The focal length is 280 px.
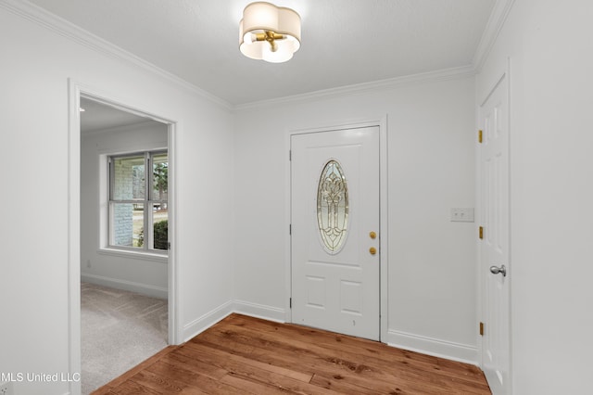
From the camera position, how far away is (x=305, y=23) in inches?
70.2

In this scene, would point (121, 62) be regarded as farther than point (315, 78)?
No

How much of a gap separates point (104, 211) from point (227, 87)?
10.5ft

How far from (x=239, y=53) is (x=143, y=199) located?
122 inches

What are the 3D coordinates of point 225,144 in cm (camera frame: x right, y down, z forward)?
(-82, -62, 328)

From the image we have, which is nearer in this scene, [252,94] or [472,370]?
[472,370]

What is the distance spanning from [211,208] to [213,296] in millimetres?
972

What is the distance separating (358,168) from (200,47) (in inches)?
67.1

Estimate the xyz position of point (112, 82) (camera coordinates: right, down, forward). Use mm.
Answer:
(-1357, -851, 2082)

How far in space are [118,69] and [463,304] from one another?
11.0ft

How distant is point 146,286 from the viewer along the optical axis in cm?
408

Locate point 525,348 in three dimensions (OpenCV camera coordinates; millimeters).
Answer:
(1095, 719, 1347)

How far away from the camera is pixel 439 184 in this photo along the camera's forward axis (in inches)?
98.1

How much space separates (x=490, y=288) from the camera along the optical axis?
202 centimetres

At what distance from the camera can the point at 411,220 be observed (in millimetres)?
2594

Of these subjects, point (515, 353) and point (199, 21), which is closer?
point (515, 353)

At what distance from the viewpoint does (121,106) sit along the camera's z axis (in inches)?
85.5

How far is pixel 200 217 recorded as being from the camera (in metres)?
2.92

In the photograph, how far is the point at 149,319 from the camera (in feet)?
10.5

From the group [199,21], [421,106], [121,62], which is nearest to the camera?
[199,21]

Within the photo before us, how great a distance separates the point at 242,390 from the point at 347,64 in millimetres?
2638

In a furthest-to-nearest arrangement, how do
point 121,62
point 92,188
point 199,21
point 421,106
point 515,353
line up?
1. point 92,188
2. point 421,106
3. point 121,62
4. point 199,21
5. point 515,353

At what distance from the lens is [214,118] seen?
3.11 metres
